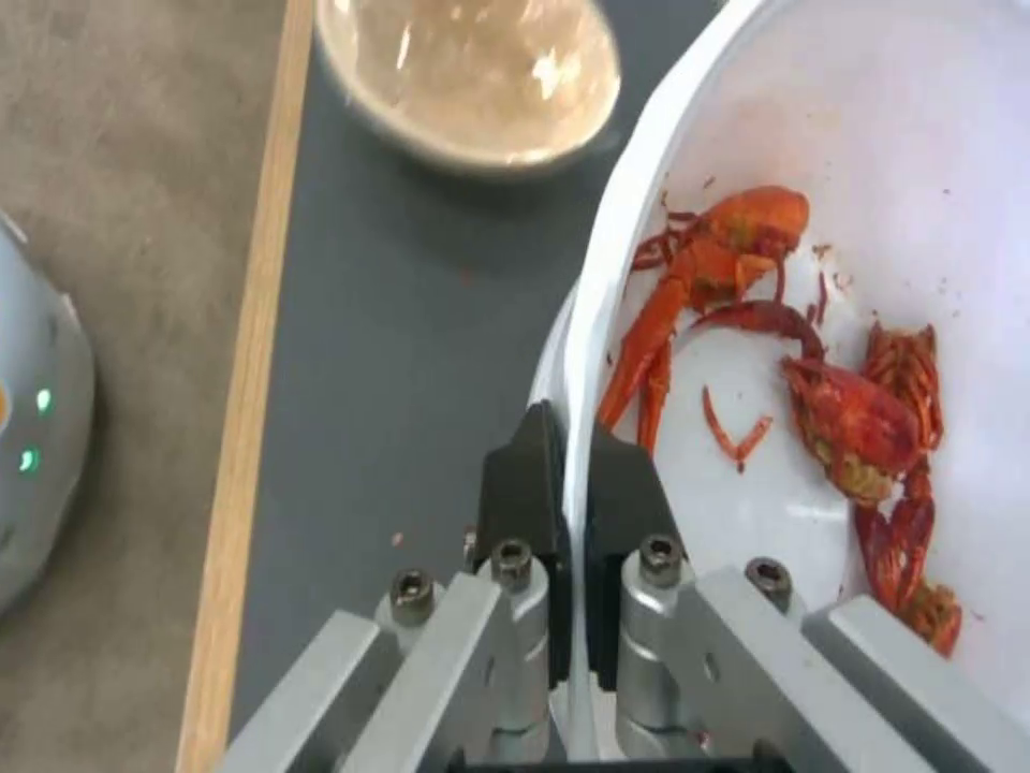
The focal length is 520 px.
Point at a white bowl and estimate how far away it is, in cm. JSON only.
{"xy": [885, 108], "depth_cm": 18.0}
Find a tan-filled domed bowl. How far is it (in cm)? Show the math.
Pixel: (491, 87)
Edge pixels: (341, 87), (618, 87)
Size in pixels = 618 - 341 = 277 px
Actual size ~ 20.1 cm
Distance = focal length * actual size / size in pixels = 520 * 20.1 / 277 = 37.7 cm
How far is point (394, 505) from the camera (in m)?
0.348
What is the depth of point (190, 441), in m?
0.992
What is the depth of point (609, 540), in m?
0.098
